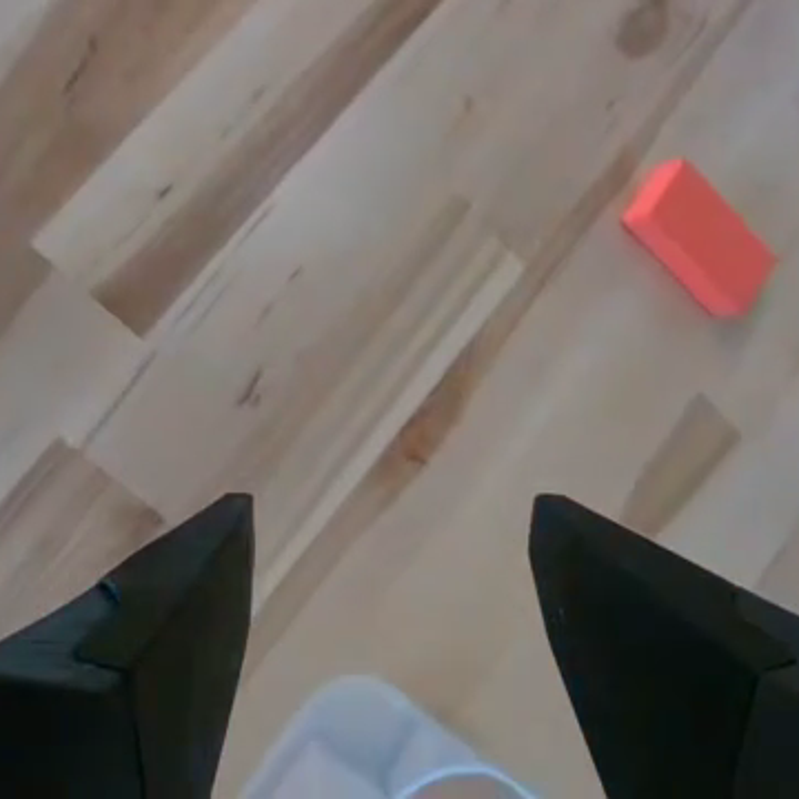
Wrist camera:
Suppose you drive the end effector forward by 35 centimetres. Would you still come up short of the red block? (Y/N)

N.

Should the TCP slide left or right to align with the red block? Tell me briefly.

Pretty sure it's right.

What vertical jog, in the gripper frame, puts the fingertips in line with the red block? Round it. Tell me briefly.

That's 3 centimetres up, gripper frame.

